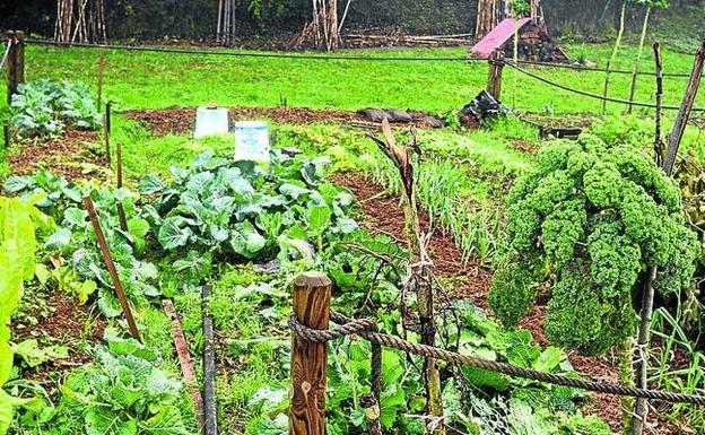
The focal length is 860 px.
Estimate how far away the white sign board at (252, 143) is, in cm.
620.3
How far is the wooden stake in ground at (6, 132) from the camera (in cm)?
664.5
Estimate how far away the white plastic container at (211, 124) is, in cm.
746.1
